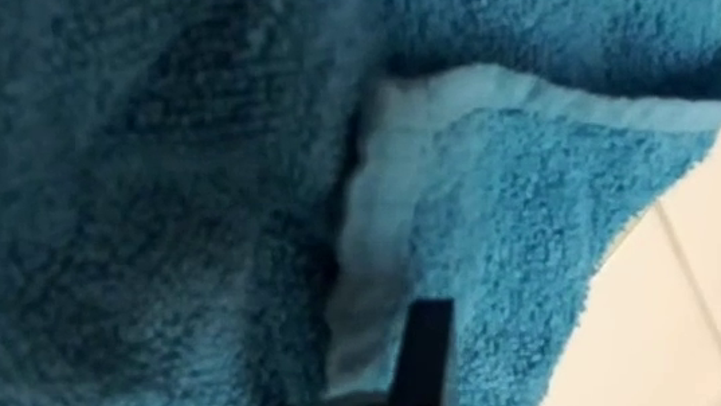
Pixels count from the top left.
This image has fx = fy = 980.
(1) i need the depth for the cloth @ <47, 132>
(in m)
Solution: 0.132 m
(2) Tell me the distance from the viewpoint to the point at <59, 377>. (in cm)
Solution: 14.2 cm
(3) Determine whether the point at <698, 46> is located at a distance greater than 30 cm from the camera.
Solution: No
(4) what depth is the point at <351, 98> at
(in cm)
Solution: 15.3 cm
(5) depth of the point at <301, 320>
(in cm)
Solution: 16.7 cm
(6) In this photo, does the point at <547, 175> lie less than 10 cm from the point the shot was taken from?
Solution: No
